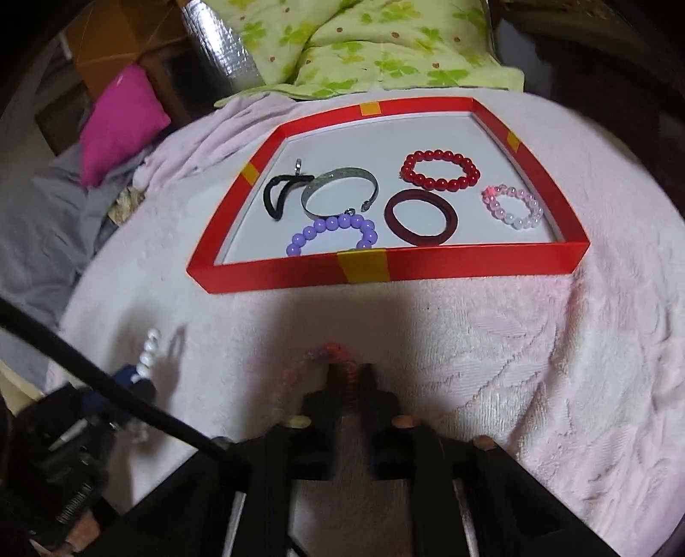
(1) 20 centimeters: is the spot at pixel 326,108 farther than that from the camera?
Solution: Yep.
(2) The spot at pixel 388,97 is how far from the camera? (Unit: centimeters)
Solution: 37 centimeters, roughly.
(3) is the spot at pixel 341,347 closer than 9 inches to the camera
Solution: Yep.
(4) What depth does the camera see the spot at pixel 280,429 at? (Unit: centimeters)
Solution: About 8 centimeters from the camera.
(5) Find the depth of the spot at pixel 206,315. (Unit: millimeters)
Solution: I'd estimate 181 millimeters.
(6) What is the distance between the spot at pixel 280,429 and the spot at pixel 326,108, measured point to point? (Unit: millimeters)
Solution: My estimate is 530 millimeters.
